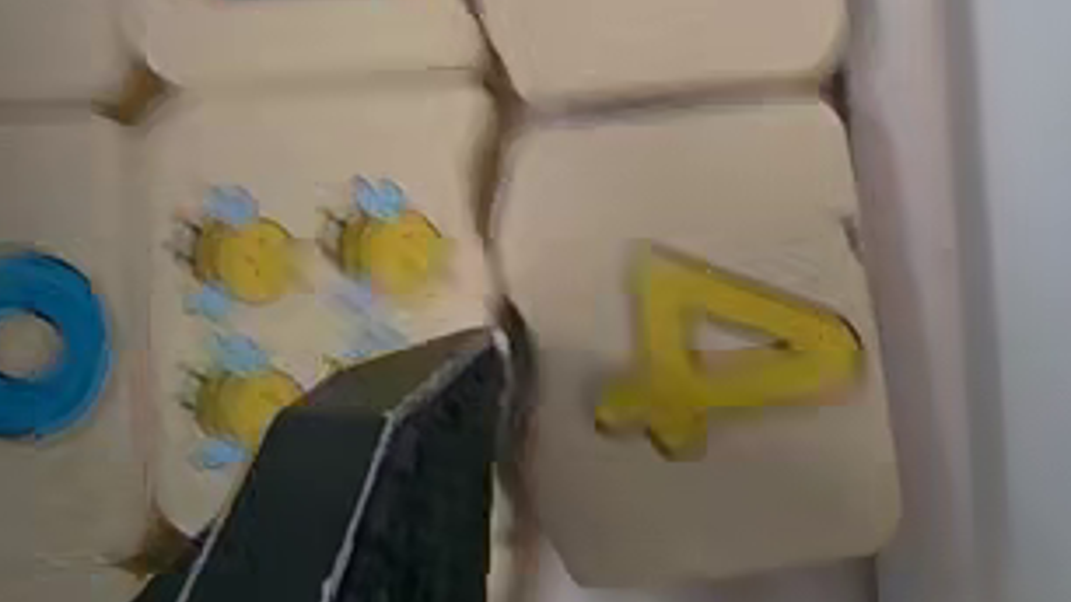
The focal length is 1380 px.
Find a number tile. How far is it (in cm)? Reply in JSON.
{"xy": [680, 260], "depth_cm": 10.9}
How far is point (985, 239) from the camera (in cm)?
11.4
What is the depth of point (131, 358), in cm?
10.9
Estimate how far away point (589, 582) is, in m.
0.109
